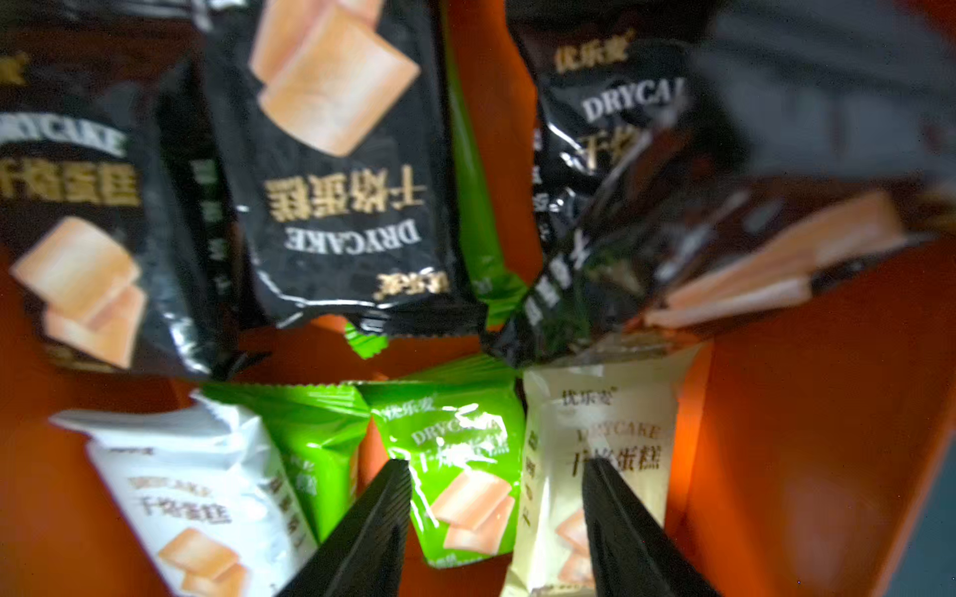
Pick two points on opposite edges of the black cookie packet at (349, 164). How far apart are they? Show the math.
Actual size ≈ 4.7 cm
Endpoints: (228, 184), (450, 149)
Apparent size = √((450 − 228)² + (184 − 149)²) = 225 px
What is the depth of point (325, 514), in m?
0.109
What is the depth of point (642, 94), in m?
0.073
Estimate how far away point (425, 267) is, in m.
0.076
